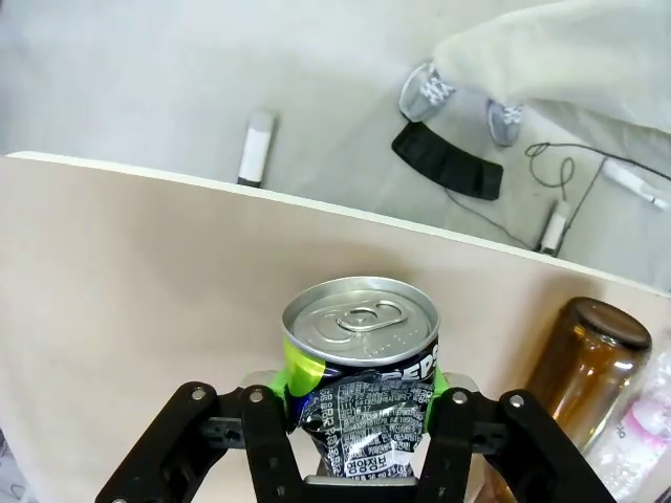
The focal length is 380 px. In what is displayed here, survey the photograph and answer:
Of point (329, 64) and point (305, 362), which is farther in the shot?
point (329, 64)

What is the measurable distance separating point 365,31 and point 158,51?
1.596 feet

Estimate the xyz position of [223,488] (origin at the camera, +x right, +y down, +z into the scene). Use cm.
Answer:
(-6.8, 14.1, 19.5)

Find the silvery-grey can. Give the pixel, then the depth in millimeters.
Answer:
(362, 325), 122 millimeters

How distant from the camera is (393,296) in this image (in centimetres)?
13.4

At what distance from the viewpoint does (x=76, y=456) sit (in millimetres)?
178

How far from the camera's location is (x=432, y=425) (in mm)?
114

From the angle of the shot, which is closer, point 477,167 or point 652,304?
point 652,304

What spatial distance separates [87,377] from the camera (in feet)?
0.513

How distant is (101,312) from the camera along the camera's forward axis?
0.144 m

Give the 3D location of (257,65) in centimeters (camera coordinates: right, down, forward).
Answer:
(-17.8, -43.7, 78.0)

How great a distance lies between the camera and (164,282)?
14.3 cm

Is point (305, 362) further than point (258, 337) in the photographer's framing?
No

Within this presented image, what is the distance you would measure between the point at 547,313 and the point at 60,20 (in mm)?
1130

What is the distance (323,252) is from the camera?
0.477ft

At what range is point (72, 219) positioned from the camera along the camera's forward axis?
128 millimetres

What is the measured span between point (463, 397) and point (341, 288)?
0.057 m

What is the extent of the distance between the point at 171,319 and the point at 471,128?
93.4cm
